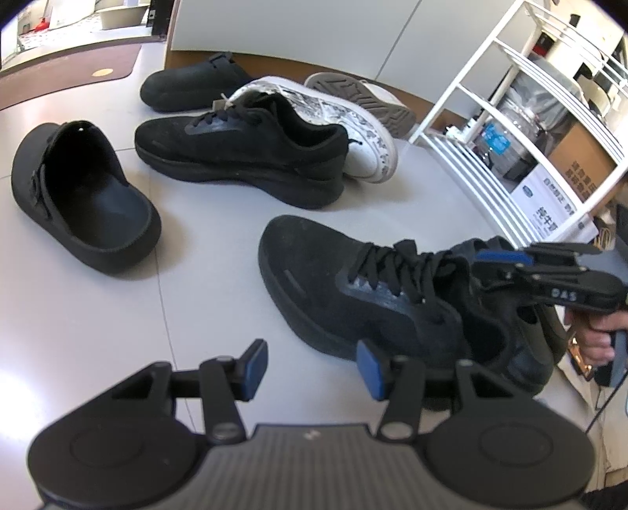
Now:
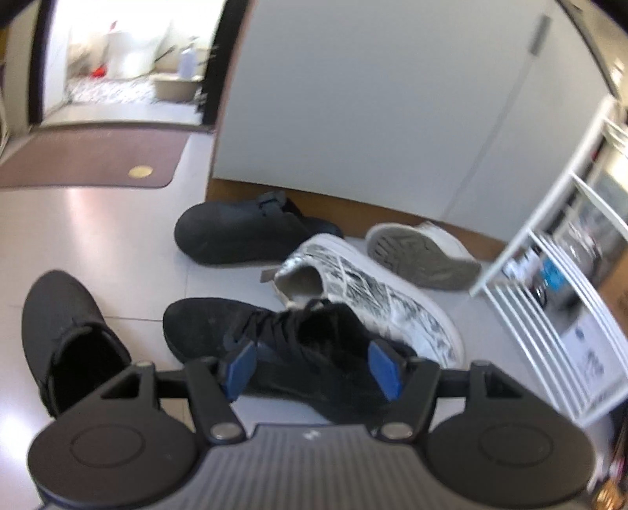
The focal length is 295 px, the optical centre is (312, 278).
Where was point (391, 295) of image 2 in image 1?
[323, 103]
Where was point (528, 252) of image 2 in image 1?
[469, 121]
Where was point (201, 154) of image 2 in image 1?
[156, 54]
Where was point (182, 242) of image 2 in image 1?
[146, 96]
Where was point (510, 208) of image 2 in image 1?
[443, 74]
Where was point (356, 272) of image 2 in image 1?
[292, 91]
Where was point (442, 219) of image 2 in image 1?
[375, 78]
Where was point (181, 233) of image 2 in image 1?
[145, 88]
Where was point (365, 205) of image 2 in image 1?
[302, 64]
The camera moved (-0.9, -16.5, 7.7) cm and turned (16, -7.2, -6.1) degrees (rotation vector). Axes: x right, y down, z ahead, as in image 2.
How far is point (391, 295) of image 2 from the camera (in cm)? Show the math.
In image 1: (323, 103)
Lens distortion: too large to triangulate
Estimated depth ≈ 36.6 cm
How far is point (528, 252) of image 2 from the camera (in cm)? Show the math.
In image 1: (469, 121)
Lens distortion: too large to triangulate
Estimated depth ≈ 77.2 cm
